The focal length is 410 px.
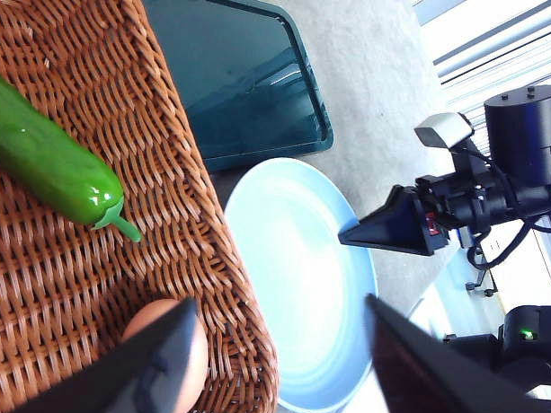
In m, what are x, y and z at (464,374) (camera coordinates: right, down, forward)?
(0.037, 0.033, 0.079)

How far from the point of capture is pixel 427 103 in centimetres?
79.8

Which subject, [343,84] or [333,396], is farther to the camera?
[343,84]

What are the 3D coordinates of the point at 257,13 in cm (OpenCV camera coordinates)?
(-1.8, -19.9, 42.5)

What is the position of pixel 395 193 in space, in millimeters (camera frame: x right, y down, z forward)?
(119, -13, 405)

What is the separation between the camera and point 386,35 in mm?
730

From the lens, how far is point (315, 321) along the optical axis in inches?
14.19

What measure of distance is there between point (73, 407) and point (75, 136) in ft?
0.651

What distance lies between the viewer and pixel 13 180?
0.205m

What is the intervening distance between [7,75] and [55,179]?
77 mm

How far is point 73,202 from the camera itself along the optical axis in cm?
19.3

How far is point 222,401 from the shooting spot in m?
0.225

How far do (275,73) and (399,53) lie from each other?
0.433 metres

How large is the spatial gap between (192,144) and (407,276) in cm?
38.7

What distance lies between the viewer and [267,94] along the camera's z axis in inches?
15.68

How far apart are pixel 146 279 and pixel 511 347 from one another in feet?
1.359

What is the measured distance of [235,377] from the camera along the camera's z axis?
0.227 metres

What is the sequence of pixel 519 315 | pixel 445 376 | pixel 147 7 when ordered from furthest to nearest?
pixel 519 315, pixel 147 7, pixel 445 376

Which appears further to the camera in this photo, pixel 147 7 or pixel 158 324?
pixel 147 7

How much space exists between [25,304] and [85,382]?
14.9cm

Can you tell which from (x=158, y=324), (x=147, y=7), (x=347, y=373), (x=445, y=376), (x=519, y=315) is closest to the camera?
(x=445, y=376)

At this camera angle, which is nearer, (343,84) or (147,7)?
(147,7)

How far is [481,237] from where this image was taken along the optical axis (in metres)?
0.373
